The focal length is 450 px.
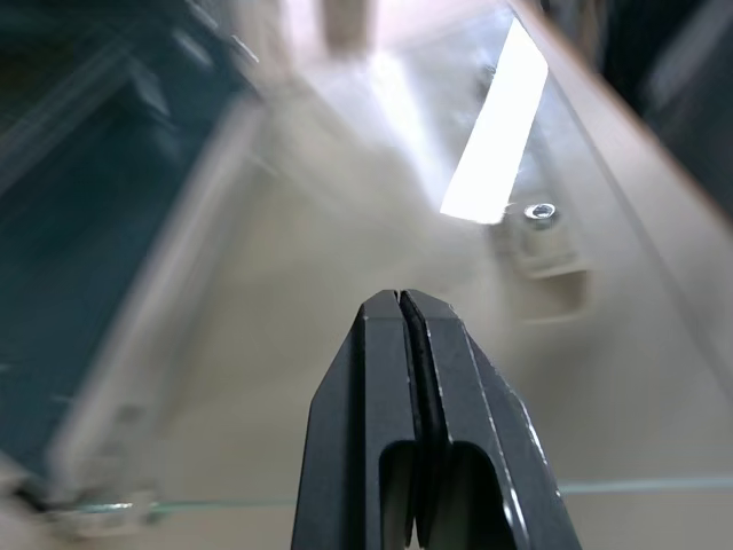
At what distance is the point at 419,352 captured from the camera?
71 millimetres

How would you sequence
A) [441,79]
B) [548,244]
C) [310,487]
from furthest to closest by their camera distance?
[441,79] > [548,244] > [310,487]

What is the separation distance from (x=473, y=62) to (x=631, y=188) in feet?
0.687

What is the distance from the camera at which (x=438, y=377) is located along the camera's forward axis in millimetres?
65

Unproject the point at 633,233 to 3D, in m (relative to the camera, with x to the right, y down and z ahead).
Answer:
(0.136, -0.022, 0.228)

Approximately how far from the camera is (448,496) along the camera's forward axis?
61 mm

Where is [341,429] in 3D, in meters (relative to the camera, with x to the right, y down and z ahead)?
(-0.003, 0.021, 0.061)

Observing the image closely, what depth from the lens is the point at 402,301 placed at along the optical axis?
85mm

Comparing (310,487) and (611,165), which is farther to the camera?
(611,165)

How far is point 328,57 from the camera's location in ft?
1.403

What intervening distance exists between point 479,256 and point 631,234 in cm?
8.0

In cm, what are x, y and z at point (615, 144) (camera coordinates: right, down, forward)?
(16.0, -8.5, 28.9)

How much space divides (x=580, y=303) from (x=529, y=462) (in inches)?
6.23

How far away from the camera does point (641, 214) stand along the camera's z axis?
9.39 inches

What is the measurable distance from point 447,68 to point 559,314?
0.928 feet

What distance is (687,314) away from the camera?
19.2cm

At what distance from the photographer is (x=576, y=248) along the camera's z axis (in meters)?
0.223

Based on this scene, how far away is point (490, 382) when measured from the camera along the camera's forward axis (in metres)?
0.068

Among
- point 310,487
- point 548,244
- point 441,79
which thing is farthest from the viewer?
point 441,79

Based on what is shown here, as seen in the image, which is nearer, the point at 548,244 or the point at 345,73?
the point at 548,244

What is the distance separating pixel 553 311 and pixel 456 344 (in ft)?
0.465
